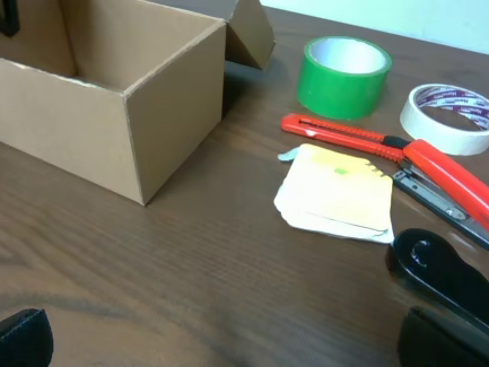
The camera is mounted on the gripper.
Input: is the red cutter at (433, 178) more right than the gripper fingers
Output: Yes
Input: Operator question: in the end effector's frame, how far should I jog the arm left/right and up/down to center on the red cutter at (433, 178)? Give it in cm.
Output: 16.2 centimetres to the right and 3.0 centimetres down
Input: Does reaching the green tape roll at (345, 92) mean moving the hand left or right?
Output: Right
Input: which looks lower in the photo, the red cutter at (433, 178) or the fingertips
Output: The fingertips
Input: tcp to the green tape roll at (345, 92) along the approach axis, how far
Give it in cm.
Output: 29.7 centimetres
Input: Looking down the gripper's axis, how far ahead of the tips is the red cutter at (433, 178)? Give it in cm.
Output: 19.3 centimetres
